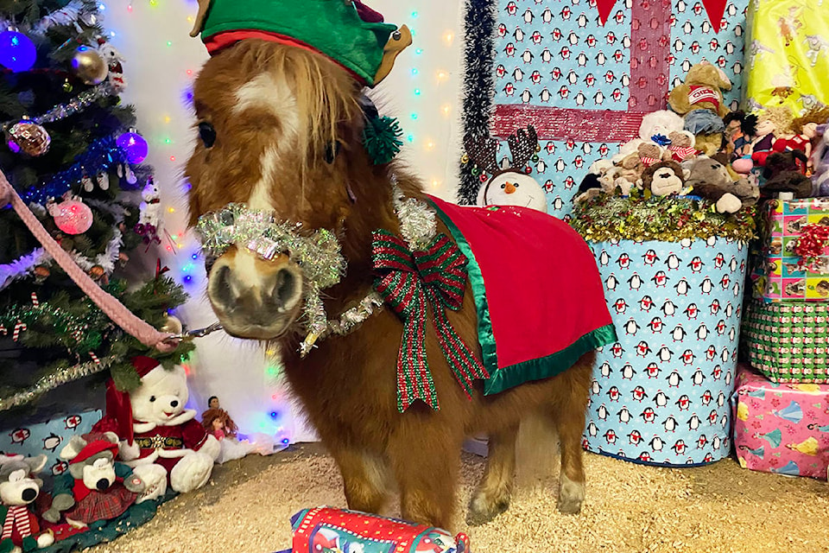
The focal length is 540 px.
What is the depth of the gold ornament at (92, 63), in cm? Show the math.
Edges: (89, 47), (89, 84)
Actual size: about 11.5 cm
Size in pixels = 84 - 47 = 37 px
Depth = focal length * actual size / size in pixels = 540 * 11.5 / 37 = 167.8 cm
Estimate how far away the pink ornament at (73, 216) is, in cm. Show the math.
Edges: (49, 214), (92, 214)
Actual size: about 12.9 cm
Size in pixels = 92 - 49 = 43 px
Depth = focal length * actual size / size in pixels = 540 * 12.9 / 43 = 162.0 cm
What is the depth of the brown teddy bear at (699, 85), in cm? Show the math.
Edges: (671, 90), (730, 89)
Actual size: about 22.9 cm
Size in pixels = sqrt((730 - 671)^2 + (90 - 89)^2) = 59 px
Depth = focal length * actual size / size in pixels = 540 * 22.9 / 59 = 209.6 cm
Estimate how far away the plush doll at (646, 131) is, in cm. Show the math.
Edges: (611, 158), (684, 123)
Actual size: about 31.6 cm
Size in pixels = sqrt((684 - 611)^2 + (158 - 123)^2) = 81 px
Depth = focal length * actual size / size in pixels = 540 * 31.6 / 81 = 210.7 cm
